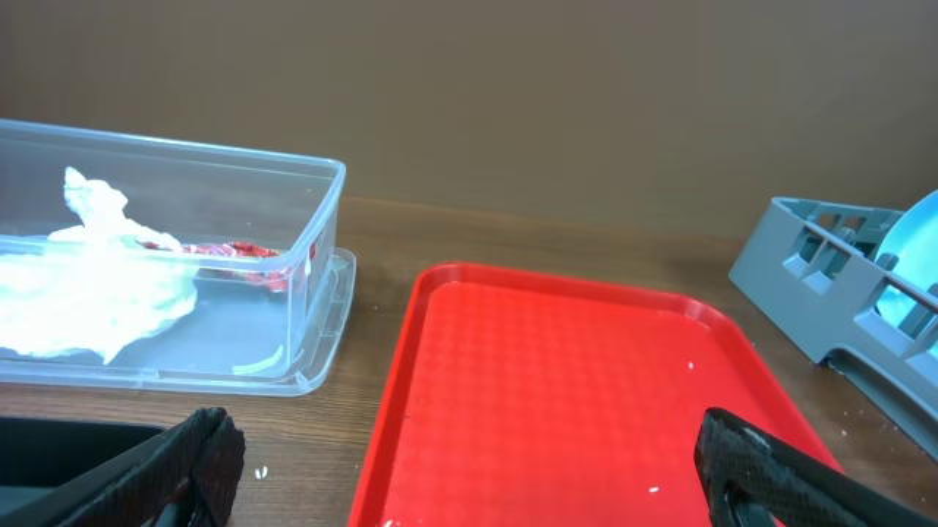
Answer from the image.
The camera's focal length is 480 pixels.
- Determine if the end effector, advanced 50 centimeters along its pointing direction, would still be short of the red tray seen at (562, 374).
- No
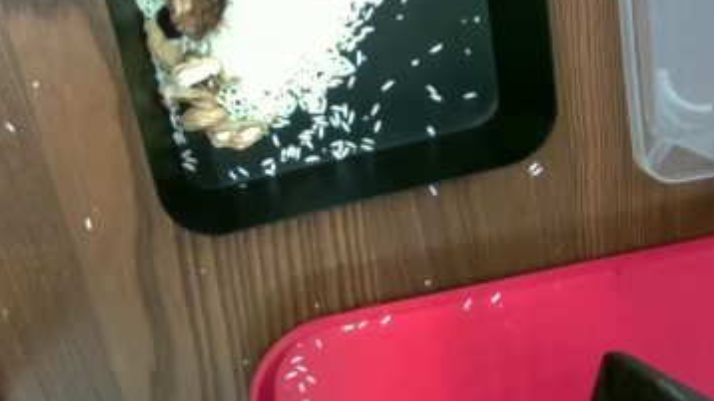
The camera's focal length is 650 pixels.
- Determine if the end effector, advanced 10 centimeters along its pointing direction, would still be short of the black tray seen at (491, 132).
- Yes
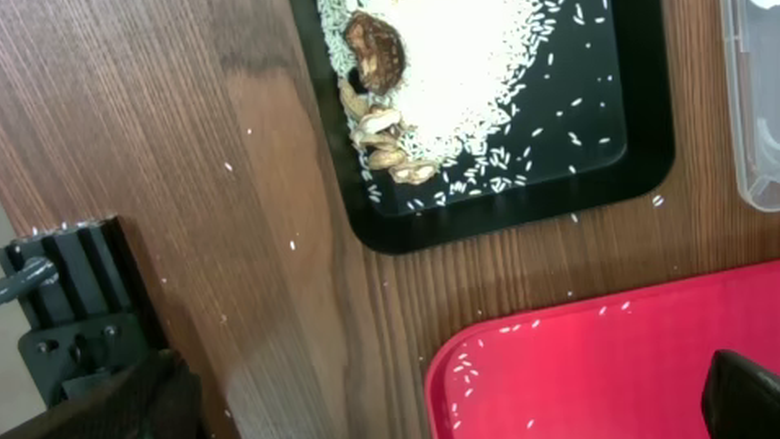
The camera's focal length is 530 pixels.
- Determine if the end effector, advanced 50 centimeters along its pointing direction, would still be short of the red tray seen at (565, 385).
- No
